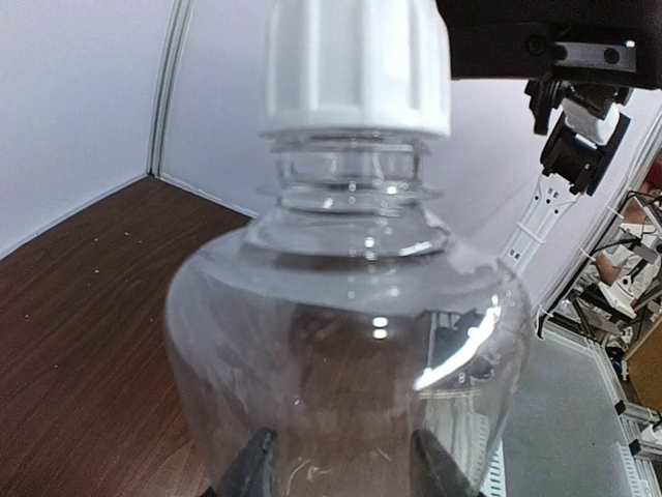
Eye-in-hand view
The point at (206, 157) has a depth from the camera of 74 cm.
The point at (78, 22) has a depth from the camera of 36 cm.
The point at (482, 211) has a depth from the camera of 67 cm.
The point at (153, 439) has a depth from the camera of 30 cm.
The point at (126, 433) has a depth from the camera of 29 cm.
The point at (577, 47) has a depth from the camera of 9 cm.
